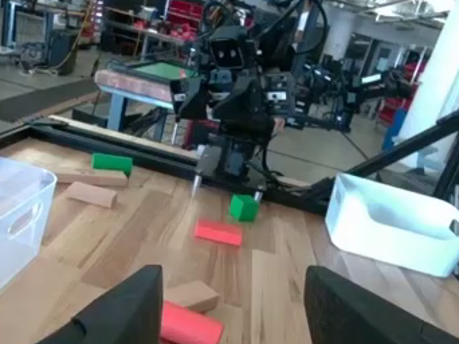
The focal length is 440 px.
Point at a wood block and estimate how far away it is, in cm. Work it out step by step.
Location: (193, 296)
Opposite edges: (176, 287), (216, 303)
Apparent size = sqrt((216 - 176)**2 + (303 - 287)**2) = 43 px
True size ~ 4.1 cm
Distance = focal length * true size / apparent size = 440 * 4.1 / 43 = 42.0 cm
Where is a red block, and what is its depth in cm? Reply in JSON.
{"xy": [191, 329], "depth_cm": 35.3}
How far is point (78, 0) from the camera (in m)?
4.204
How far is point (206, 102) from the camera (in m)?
0.623
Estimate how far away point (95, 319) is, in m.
0.074
